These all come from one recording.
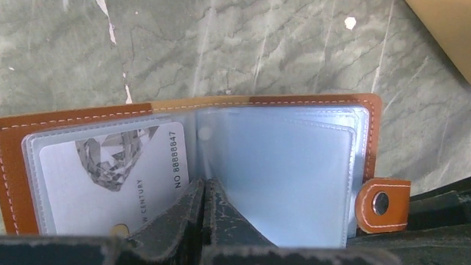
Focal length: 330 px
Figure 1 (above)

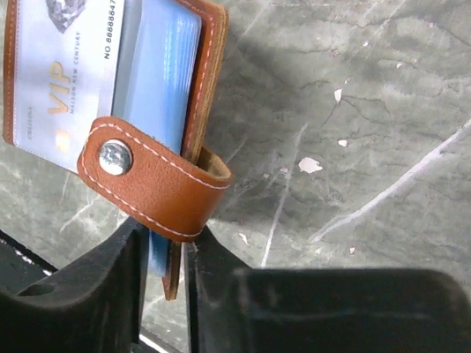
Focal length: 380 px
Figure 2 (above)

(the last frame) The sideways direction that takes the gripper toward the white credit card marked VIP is left.
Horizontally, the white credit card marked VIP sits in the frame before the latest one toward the left.
